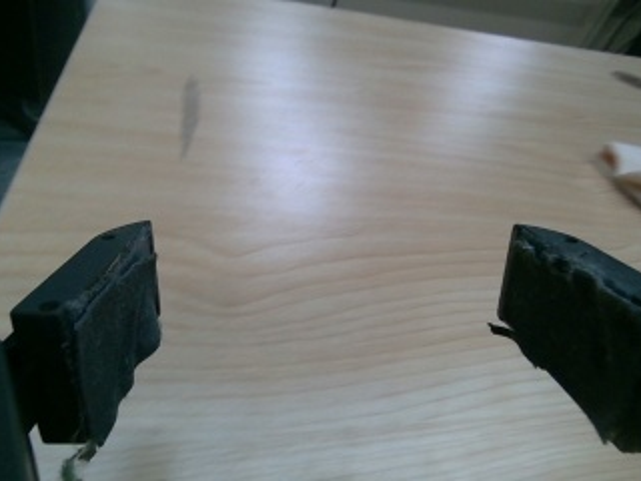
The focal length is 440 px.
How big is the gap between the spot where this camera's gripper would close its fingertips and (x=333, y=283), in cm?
6.5

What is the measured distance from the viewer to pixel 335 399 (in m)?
0.142

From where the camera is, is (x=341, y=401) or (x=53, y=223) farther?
(x=53, y=223)

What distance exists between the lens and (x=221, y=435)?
4.88 inches

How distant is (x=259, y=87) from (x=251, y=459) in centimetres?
23.2

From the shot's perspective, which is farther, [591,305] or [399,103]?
[399,103]

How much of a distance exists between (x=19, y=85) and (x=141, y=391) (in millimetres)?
1322

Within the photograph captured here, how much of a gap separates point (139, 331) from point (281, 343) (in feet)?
0.233

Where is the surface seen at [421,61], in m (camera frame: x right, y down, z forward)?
(0.089, -0.159, 0.393)

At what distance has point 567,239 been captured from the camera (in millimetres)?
92

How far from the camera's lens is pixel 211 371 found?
0.450 ft

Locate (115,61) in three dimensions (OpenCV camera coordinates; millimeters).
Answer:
(-130, -114, 265)

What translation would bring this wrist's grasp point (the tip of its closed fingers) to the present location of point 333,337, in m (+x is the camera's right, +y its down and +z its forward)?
(0.004, 0.028, 0.045)

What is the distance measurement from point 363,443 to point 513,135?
0.266 m

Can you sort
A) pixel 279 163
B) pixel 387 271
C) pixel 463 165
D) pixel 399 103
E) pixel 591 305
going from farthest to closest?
pixel 399 103
pixel 463 165
pixel 279 163
pixel 387 271
pixel 591 305

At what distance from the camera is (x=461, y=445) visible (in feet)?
0.465

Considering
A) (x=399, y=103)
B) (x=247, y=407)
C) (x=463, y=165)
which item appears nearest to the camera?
(x=247, y=407)

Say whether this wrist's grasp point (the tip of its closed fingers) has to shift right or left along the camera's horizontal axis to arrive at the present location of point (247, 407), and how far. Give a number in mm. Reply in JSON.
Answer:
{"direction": "left", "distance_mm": 23}

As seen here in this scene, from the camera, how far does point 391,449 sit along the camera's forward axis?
13.5cm

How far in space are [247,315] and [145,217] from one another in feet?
0.208

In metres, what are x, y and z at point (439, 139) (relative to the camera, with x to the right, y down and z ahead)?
(0.077, -0.066, 0.291)

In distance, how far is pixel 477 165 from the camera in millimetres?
278

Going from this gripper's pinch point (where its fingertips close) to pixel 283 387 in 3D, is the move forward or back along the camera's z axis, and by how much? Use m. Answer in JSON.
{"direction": "forward", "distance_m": 0.026}

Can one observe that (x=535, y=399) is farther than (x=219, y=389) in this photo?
Yes

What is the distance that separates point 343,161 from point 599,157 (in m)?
0.203

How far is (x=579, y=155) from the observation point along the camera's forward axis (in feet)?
1.066

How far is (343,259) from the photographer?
189mm
